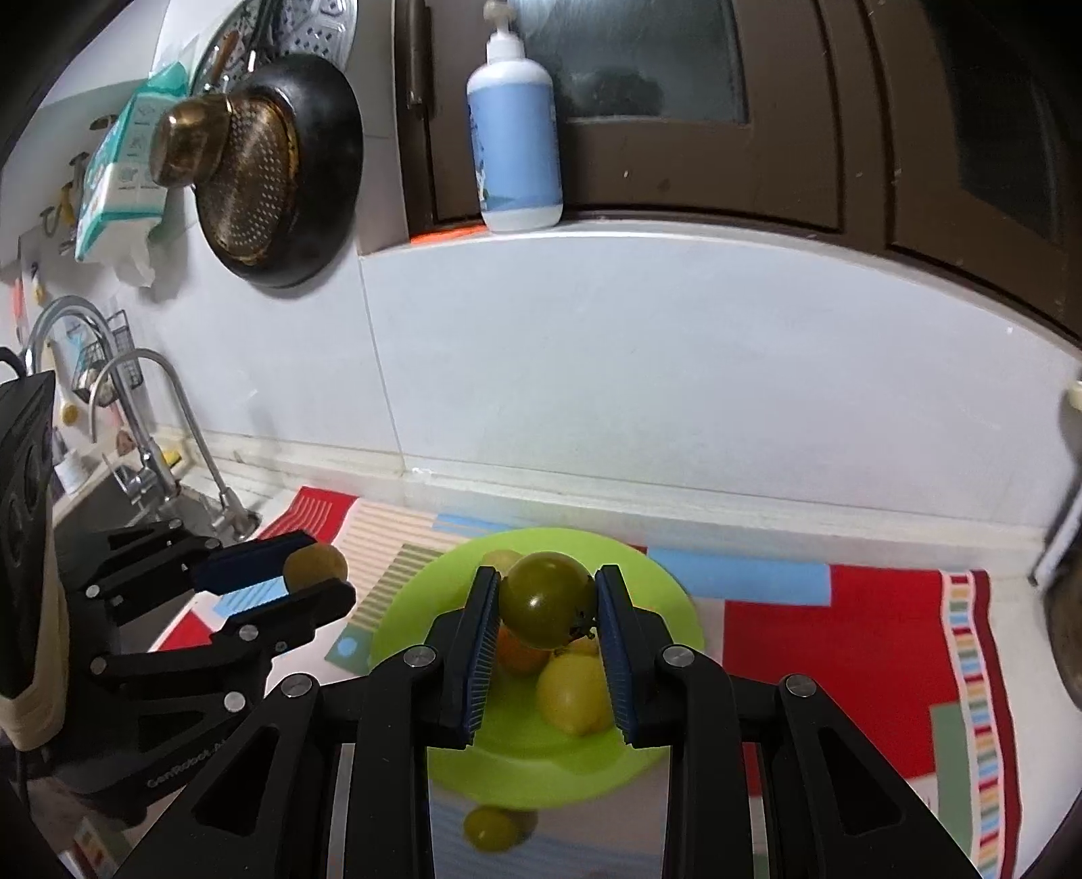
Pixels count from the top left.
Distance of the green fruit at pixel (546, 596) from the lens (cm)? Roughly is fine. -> 11 cm
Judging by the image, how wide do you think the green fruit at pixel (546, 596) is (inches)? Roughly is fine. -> 1 in
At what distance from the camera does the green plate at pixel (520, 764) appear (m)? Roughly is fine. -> 0.19 m
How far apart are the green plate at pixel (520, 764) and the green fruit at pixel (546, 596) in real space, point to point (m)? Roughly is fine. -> 0.16 m
